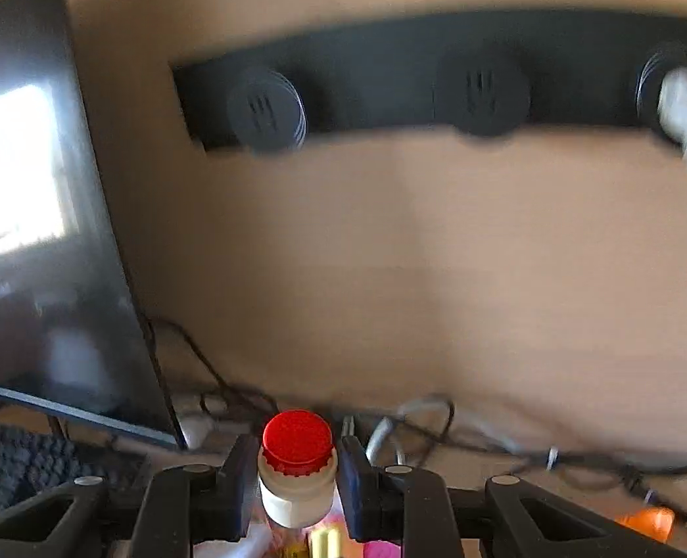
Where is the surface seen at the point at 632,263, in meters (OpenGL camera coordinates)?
(0.211, 0.017, -0.314)

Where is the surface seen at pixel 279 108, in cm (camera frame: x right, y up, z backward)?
(-4.1, 11.6, -31.7)

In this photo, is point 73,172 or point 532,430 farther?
point 532,430

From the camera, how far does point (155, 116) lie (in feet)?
1.292

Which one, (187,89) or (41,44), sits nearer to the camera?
(41,44)

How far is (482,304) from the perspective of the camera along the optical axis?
0.379 m

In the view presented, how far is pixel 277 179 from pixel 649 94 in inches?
11.10

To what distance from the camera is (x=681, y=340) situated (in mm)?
320

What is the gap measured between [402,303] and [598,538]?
1.129 feet

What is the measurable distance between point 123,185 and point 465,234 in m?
0.323

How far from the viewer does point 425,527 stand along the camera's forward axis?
73mm

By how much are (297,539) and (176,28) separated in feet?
1.389

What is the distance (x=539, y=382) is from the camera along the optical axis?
0.391 m

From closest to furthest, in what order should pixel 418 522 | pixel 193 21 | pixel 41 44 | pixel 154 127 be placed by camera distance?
pixel 418 522 < pixel 41 44 < pixel 193 21 < pixel 154 127

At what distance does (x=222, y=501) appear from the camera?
0.290ft

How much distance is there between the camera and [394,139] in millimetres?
338

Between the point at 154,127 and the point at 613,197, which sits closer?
the point at 613,197

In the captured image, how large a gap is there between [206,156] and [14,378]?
342 mm

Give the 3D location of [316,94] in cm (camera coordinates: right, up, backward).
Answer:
(-1.7, 12.9, -32.5)

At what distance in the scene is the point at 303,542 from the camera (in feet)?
1.149

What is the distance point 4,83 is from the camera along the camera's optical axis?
294 millimetres

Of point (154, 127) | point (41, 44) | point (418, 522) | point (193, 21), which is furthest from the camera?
point (154, 127)

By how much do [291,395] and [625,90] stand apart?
1.375 feet
